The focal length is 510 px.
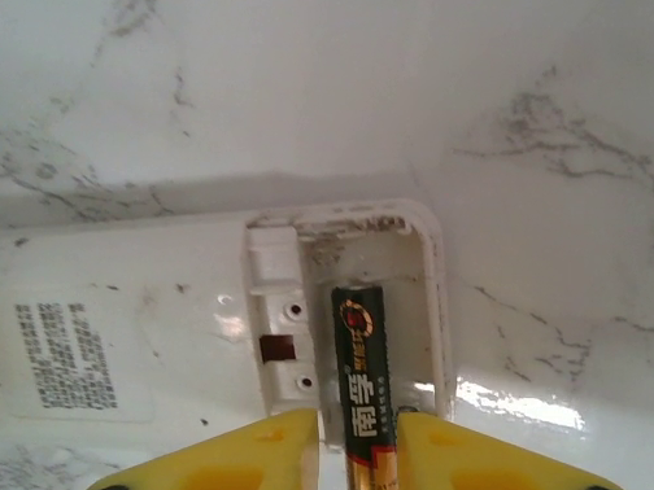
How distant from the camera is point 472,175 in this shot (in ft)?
0.326

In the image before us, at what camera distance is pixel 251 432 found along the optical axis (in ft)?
0.265

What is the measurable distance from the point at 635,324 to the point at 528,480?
0.162 ft

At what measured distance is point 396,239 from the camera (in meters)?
0.105

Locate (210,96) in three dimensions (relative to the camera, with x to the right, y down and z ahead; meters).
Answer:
(-0.025, -0.032, 0.110)

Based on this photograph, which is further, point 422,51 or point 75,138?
point 75,138

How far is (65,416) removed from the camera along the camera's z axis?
12.0 centimetres

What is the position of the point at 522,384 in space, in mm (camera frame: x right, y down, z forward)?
(42, 30, 107)

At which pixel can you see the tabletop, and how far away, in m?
(589, 118), 0.091 m

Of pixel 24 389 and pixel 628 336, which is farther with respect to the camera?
pixel 24 389

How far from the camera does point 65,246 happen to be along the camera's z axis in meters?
0.110

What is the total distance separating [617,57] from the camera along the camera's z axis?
0.088 m

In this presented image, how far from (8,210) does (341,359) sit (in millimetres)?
94

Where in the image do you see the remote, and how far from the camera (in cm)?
(136, 300), 10.7 cm

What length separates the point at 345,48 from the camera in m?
0.100

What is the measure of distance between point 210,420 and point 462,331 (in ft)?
0.185

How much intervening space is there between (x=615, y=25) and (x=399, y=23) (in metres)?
0.039

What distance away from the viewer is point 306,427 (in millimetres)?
82
